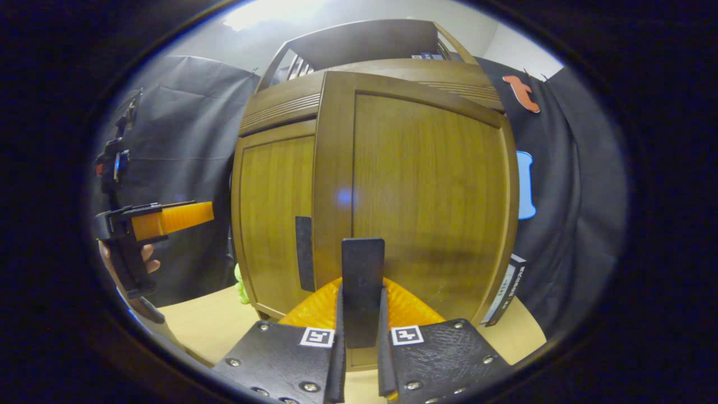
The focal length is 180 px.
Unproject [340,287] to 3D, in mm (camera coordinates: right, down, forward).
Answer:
(-14, 63, 112)

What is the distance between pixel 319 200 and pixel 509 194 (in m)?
0.188

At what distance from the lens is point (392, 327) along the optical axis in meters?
0.063

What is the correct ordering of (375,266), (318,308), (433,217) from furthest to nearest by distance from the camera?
(433,217) > (375,266) > (318,308)

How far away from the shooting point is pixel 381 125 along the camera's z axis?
13.7cm

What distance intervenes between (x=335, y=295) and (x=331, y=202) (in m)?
0.078

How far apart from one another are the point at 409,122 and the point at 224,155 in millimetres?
747

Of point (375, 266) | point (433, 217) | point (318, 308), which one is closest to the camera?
point (318, 308)

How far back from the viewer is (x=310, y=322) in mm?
71

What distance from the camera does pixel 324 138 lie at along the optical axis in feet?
0.441

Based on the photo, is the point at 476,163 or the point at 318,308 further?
the point at 476,163

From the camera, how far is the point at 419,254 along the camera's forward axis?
0.473ft

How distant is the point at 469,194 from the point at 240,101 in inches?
38.06

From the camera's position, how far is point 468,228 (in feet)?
0.469

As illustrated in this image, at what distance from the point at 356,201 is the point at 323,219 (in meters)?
0.030

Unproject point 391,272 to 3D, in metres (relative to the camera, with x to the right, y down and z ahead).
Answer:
(0.027, 0.066, 0.145)

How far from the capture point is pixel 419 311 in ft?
0.260

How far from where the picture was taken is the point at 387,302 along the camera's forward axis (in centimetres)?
9.2

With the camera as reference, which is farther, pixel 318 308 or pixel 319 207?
pixel 319 207

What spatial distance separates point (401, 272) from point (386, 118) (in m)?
0.152

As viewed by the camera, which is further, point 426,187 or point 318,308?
point 426,187

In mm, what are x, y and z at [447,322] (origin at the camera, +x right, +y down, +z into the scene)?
(40, 61, 59)

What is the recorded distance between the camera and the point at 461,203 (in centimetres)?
14.2
